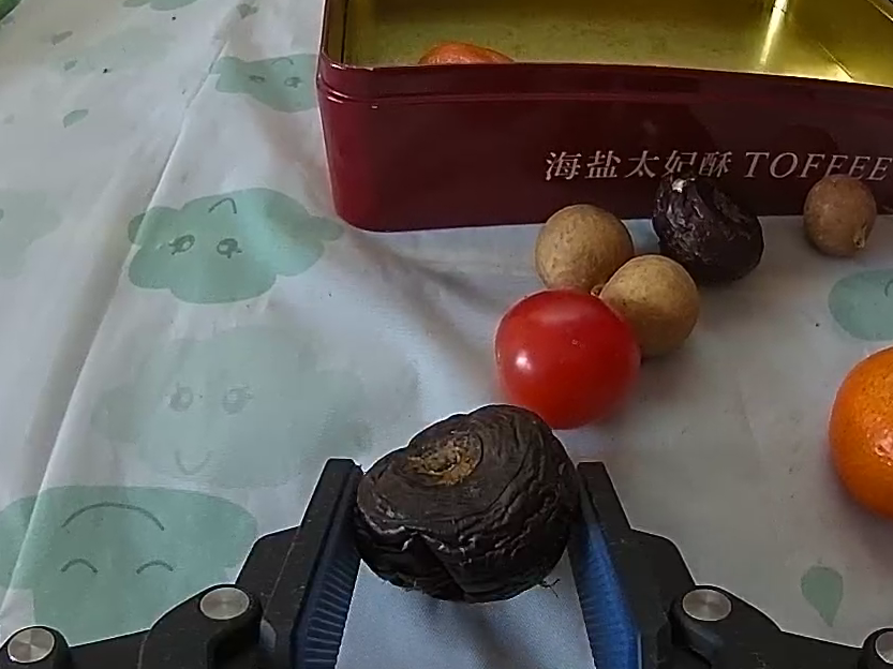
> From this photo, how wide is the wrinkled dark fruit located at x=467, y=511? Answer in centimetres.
The wrinkled dark fruit located at x=467, y=511: about 3.8 centimetres.
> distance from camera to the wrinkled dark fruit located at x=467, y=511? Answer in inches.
Its depth is about 3.9 inches.
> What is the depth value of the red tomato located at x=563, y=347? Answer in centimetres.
It's 13.2 centimetres away.
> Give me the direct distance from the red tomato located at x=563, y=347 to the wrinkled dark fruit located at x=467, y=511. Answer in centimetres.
Just about 4.4 centimetres.
